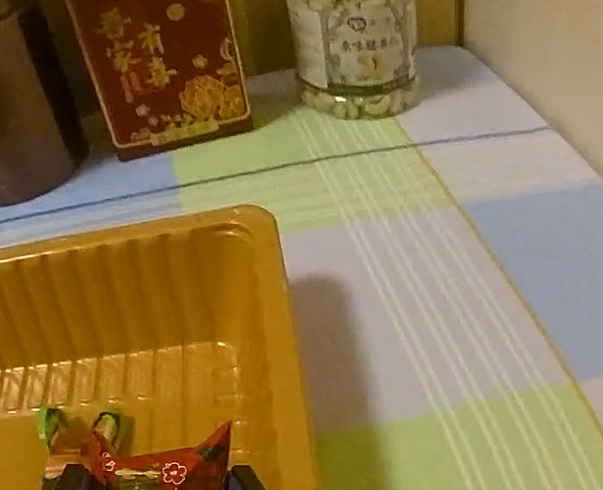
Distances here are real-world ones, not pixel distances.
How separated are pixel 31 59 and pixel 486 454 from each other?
14.79 inches

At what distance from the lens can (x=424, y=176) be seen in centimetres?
43.5

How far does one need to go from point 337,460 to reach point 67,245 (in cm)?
16.5

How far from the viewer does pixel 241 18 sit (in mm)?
522

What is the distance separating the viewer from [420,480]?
0.877 feet

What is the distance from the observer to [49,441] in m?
0.272

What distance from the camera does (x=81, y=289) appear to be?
0.311 meters

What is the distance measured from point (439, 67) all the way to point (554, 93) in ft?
0.379

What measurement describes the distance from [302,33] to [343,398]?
0.927ft

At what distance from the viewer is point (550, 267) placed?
14.24 inches

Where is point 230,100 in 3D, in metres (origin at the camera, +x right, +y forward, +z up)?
(-0.049, 0.468, 0.106)

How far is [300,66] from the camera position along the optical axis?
491 millimetres

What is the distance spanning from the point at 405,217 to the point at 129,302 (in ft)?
0.591

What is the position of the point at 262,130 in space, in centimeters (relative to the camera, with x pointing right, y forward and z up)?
(-2.8, 49.1, 8.8)

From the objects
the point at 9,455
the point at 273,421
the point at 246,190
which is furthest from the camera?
the point at 246,190

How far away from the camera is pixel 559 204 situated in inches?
15.88

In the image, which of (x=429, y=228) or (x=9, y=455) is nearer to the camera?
(x=9, y=455)

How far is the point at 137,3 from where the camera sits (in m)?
0.401

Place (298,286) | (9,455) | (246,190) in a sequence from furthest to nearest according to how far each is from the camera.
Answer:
(246,190), (298,286), (9,455)

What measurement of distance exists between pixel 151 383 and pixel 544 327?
0.686 feet

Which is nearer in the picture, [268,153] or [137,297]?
[137,297]

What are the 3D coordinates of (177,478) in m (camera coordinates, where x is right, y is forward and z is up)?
(-0.025, 0.126, -0.048)

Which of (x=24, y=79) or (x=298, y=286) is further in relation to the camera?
(x=24, y=79)
